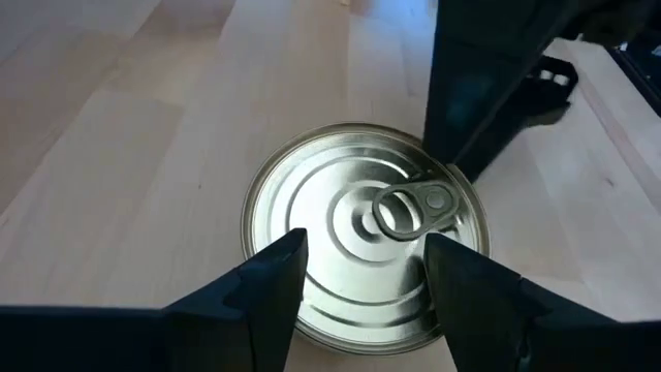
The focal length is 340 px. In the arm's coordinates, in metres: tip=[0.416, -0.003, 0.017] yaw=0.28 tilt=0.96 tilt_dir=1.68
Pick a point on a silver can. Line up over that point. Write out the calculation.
Silver can: at (366, 313)
Where the gripper would land: (360, 253)
Gap right in the image ≈ 0.002 m
Gap up in the image ≈ -0.019 m
Image right, in the arm's axes = (cos(yaw), sin(yaw)) = (cos(0.28), sin(0.28)) = (0.961, 0.276)
Image up, in the arm's axes = (-sin(yaw), cos(yaw)) = (-0.276, 0.961)
Move = gap right × image right + gap up × image up = 0.002 × (0.961, 0.276) + (-0.019) × (-0.276, 0.961) = (0.007, -0.018) m
Target = tip + move = (0.416, -0.003) + (0.007, -0.018) = (0.423, -0.021) m
Length of the move = √(0.007² + (-0.018)²) = 0.019 m
Lined up already (within 0.02 m)? 0.019 < 0.02, so yes
